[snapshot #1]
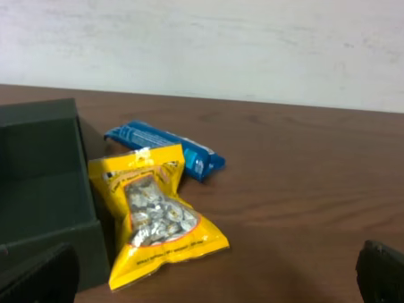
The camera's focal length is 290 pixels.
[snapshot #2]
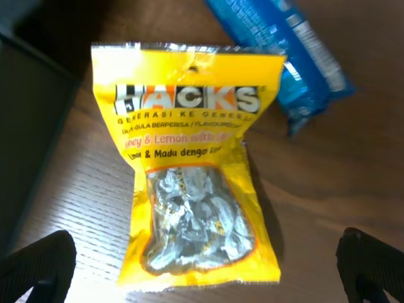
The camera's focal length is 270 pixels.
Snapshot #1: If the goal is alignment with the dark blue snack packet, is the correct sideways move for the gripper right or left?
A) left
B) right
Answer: A) left
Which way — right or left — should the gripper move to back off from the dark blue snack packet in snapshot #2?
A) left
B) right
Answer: A) left
